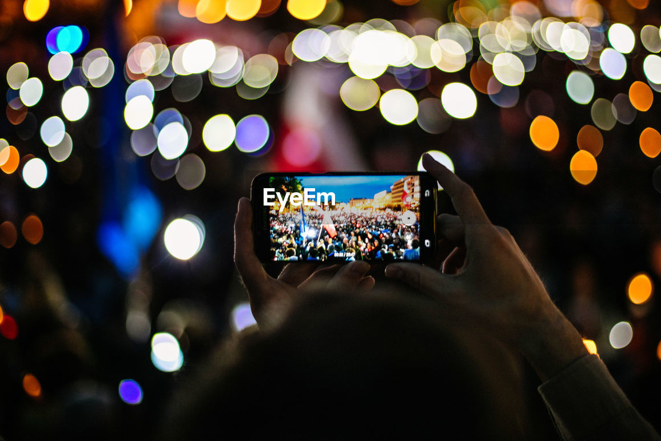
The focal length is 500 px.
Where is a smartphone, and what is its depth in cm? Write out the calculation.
Location: (345, 217)
Edge pixels: (254, 217), (435, 217)
Apparent size = 435 - 254 = 181 px
Real size ≈ 14.2 cm
Depth = focal length * real size / apparent size = 500 * 14.2 / 181 = 39.2 cm
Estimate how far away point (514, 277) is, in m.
0.297
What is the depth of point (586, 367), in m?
0.244
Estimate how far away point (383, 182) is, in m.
0.395
